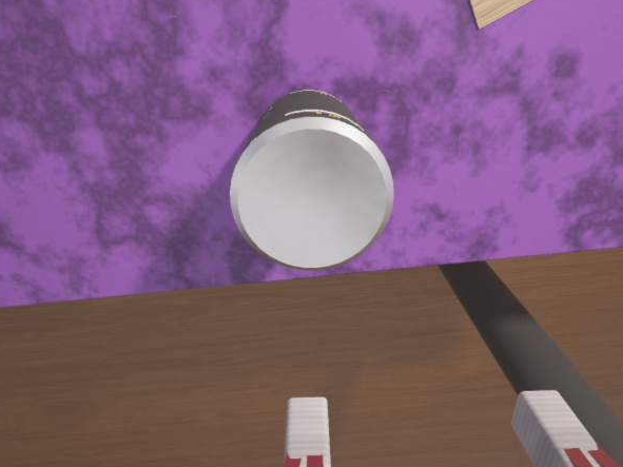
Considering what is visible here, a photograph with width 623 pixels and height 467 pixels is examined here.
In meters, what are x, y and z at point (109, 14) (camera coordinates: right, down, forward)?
(-0.123, -0.133, 0.229)

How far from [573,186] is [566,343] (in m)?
1.552

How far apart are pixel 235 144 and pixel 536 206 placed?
9.05 inches

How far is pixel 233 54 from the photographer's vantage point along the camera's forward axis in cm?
24.1

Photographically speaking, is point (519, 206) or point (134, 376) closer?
point (519, 206)

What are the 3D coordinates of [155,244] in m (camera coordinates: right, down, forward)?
(-0.123, 0.008, 0.300)

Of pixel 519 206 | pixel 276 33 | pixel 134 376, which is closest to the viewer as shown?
pixel 276 33

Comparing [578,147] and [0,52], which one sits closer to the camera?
[0,52]

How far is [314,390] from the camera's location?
1608mm

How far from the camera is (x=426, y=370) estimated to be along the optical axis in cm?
157.2

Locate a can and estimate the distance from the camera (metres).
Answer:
[311, 185], 0.166 metres

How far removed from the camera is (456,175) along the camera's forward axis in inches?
11.05

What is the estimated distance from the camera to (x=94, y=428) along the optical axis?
5.509ft

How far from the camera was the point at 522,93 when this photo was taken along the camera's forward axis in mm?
256

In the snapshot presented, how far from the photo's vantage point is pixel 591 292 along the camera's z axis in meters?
1.417

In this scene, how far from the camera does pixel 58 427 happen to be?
5.481ft

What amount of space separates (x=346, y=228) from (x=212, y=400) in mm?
1664

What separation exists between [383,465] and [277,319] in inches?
39.28
